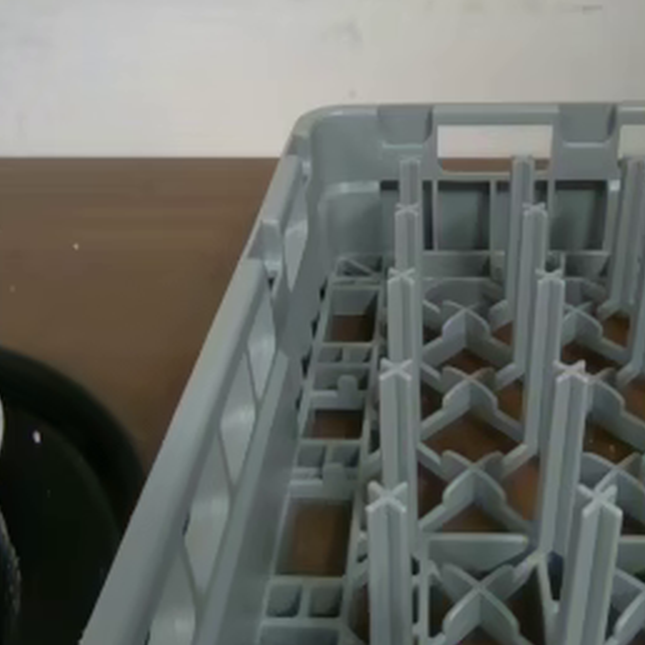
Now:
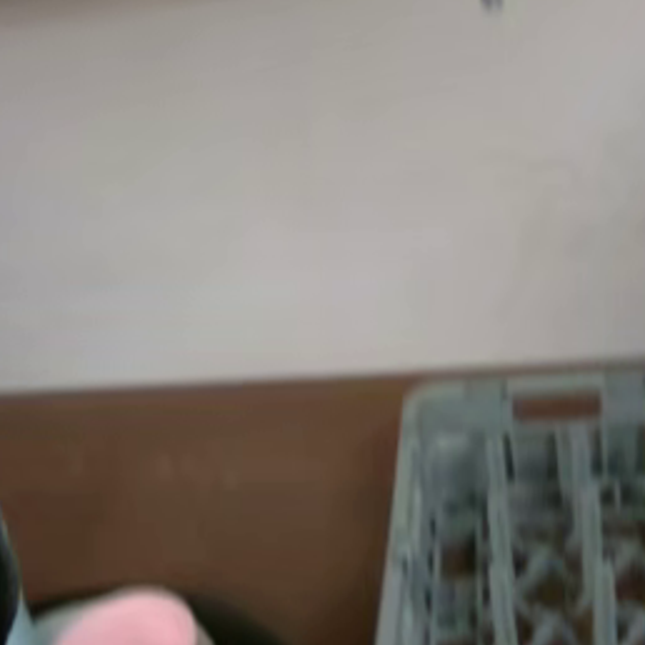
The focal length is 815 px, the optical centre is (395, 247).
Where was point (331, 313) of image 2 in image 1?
[221, 69]
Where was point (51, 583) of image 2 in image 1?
out of view
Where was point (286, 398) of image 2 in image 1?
[158, 171]
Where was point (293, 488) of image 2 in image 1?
[150, 254]
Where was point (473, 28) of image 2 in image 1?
out of view
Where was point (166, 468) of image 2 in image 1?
out of view
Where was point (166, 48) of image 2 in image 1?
out of view
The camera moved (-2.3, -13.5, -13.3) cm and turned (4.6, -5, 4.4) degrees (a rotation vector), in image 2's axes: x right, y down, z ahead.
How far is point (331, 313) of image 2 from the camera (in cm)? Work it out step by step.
In image 1: (221, 69)
Lens distortion: small
With the camera's turn undone = (221, 69) rotated by (-4.6, 5, -4.4) degrees = (286, 149)
Disparity in y = 149 - 313 = -164 px
Pixels from centre = 149 - 247 = -98 px
Depth = (focal length * move down - pixels from centre * move ahead) / disparity = (815 * (-13.5) - (-98) * (-13.3)) / (-164) = (-11002.5 - 1303.4) / (-164) = -12305.9 / (-164) = 75.0 cm
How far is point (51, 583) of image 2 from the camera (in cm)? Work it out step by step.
In image 1: out of view, so can't triangulate
Depth ~ 58.2 cm
